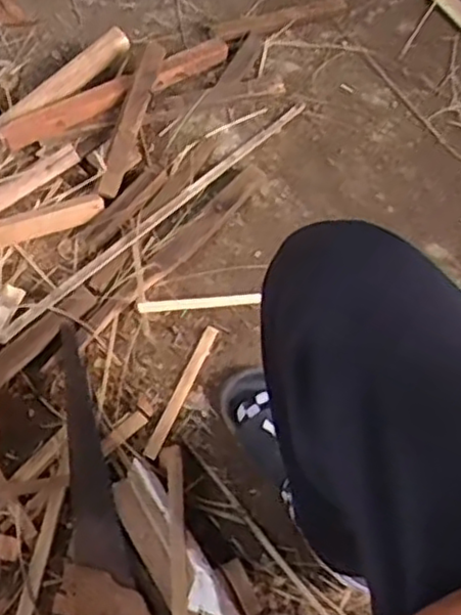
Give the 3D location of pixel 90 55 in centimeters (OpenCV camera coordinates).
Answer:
(-21.2, -38.1, 105.3)

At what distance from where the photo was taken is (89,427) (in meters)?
0.867

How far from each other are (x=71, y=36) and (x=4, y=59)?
0.116m

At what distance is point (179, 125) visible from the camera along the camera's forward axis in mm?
1065

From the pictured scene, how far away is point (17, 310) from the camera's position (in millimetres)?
897

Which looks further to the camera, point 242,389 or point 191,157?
point 191,157

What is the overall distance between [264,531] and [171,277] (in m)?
0.336

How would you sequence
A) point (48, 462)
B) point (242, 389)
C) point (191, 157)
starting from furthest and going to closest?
point (191, 157), point (242, 389), point (48, 462)

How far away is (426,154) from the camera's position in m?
1.167

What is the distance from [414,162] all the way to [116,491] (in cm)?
69.2

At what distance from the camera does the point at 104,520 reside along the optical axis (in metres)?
0.822

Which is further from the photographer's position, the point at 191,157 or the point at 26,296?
the point at 191,157

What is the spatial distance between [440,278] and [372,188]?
0.646 metres

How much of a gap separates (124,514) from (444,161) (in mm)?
747

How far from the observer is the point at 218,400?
0.914 meters

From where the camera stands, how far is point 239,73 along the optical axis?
3.741 feet

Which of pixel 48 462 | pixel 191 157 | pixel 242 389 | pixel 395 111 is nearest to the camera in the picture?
pixel 48 462

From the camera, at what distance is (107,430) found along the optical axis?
0.871 meters

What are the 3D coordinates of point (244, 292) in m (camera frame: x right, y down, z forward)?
(0.019, -0.021, 0.985)

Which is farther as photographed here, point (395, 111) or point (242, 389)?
point (395, 111)

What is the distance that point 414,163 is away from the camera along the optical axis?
115.3 cm

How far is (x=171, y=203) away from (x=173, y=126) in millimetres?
131

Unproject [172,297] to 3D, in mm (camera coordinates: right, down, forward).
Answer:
(-78, -14, 949)
